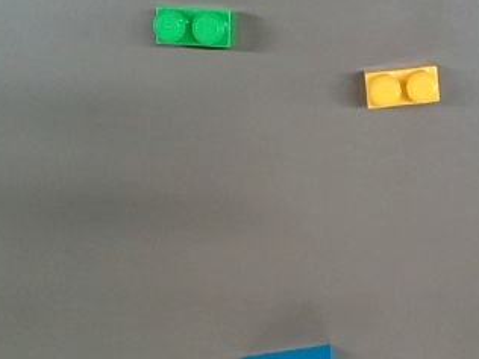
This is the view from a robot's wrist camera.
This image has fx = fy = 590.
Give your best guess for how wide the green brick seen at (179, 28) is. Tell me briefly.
Something like 3.1 cm.
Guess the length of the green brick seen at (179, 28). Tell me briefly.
I'd say 6.4 cm.
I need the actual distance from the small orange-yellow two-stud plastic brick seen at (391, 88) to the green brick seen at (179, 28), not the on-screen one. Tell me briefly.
Just about 18.2 cm.
